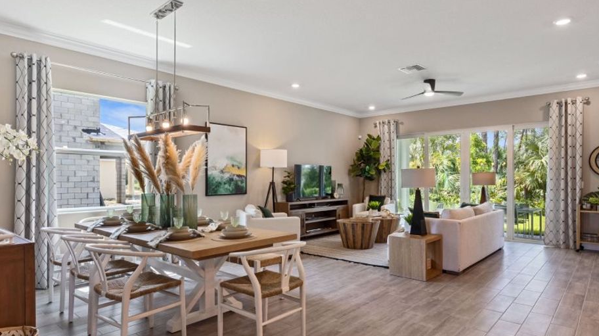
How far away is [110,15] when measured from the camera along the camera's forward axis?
3.63m

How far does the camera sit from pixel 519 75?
5.64 m

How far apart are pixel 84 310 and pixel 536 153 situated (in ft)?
23.7

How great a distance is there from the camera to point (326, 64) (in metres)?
5.21

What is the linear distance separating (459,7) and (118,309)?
4196mm

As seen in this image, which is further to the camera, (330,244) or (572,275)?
(330,244)

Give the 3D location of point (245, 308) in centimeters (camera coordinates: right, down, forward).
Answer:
(-50, 131, 346)

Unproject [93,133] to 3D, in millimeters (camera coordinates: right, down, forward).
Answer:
(-2598, -440, 4734)

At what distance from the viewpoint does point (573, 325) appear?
9.79ft

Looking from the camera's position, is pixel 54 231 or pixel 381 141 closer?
pixel 54 231

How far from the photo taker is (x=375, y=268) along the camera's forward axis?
4.82 meters

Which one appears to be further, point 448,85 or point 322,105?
point 322,105

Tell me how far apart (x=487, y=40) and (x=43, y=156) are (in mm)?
5126

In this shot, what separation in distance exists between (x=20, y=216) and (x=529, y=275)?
5.79 m

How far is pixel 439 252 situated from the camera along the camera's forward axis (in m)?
4.60

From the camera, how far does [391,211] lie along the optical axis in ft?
24.7

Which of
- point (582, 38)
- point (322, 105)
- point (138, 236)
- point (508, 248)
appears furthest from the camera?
point (322, 105)

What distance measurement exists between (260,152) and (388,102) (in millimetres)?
3082

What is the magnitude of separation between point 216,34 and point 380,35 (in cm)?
181

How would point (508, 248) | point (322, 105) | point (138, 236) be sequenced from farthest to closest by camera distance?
point (322, 105) > point (508, 248) > point (138, 236)

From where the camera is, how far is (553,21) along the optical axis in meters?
3.66

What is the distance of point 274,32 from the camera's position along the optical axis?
158 inches

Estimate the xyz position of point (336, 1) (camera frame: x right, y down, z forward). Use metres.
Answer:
(0.33, -1.48, 3.29)
